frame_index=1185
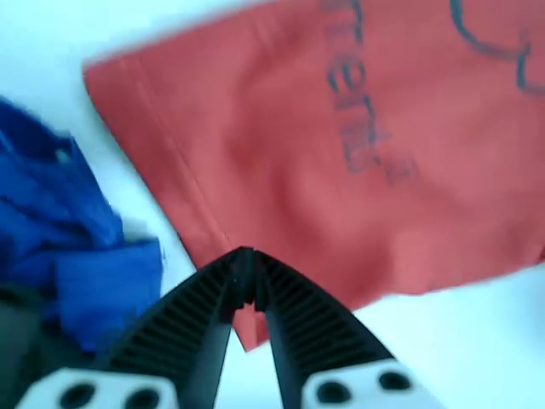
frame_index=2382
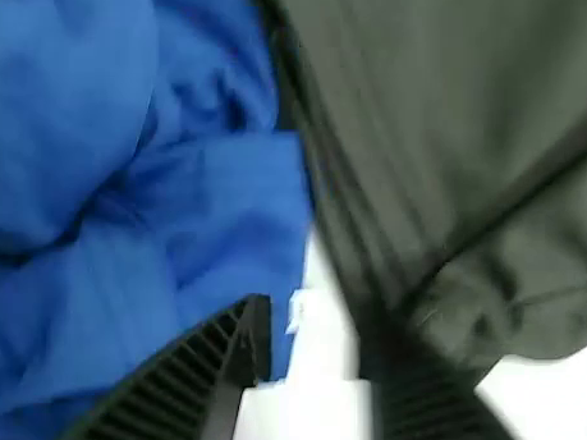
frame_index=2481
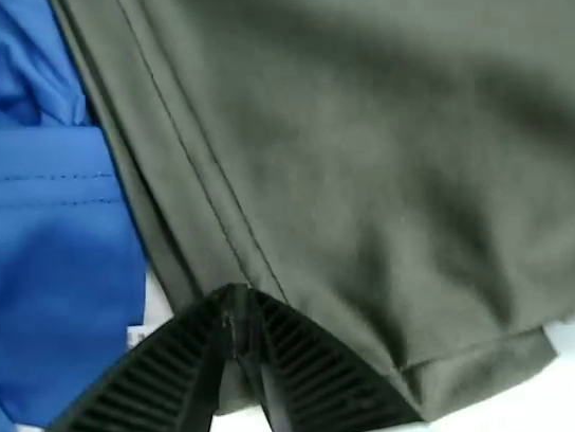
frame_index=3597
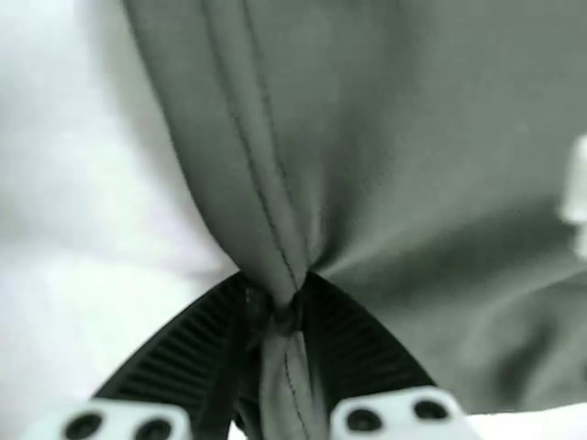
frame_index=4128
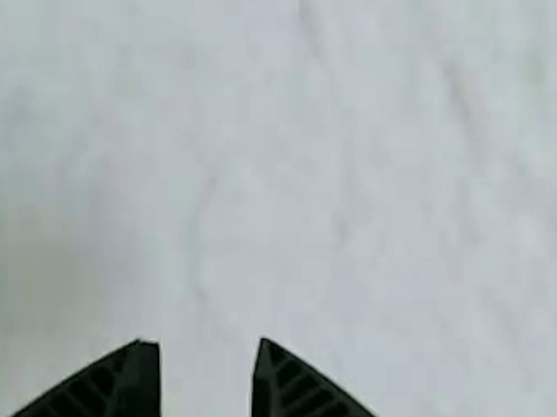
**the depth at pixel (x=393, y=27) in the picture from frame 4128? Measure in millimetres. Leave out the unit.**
194

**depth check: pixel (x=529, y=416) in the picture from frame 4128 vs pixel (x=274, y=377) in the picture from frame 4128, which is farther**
pixel (x=529, y=416) in the picture from frame 4128

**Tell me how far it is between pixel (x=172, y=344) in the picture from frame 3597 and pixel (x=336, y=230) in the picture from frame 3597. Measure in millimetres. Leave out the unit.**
58

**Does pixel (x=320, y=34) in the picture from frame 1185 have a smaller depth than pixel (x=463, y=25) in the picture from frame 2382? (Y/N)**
Y

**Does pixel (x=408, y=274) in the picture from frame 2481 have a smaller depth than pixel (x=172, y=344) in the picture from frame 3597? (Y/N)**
N

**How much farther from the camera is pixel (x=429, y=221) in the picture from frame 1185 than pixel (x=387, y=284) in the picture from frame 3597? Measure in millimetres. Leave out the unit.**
43

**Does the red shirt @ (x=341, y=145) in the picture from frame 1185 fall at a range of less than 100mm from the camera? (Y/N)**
N

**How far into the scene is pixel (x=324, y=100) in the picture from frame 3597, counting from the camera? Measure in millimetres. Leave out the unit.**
113

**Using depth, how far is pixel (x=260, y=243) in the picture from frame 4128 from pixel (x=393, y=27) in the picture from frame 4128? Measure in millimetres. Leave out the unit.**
62

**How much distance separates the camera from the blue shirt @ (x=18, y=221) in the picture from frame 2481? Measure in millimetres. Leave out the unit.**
112

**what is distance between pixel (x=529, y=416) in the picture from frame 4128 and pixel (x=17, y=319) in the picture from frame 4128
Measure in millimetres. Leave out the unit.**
125

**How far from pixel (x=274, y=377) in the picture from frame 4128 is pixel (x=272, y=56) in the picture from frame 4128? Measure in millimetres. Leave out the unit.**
98

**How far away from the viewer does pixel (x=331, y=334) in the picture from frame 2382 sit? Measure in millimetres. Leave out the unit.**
215

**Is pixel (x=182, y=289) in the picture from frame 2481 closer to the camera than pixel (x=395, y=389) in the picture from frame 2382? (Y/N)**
N

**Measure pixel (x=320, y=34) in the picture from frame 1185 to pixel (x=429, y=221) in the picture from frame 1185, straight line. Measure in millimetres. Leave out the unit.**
98

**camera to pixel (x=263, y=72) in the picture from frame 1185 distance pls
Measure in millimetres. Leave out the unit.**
140

